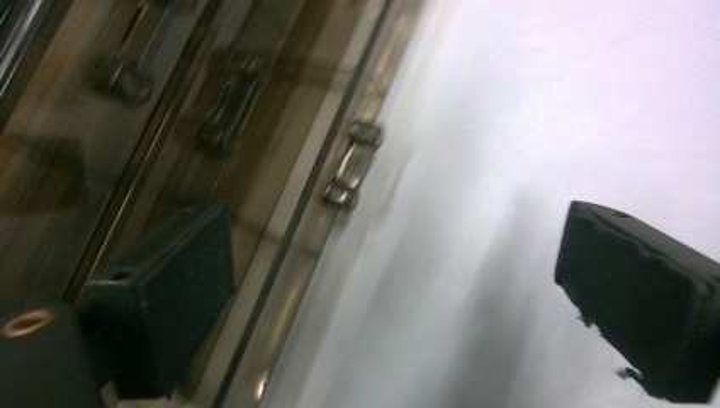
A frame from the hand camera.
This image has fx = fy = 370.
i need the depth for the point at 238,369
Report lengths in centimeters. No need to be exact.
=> 15
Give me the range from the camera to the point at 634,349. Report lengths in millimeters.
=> 68
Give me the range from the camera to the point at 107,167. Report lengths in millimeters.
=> 95
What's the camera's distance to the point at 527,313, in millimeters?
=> 126
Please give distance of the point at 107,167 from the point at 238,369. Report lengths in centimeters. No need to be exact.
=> 10
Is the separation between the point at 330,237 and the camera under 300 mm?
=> Yes
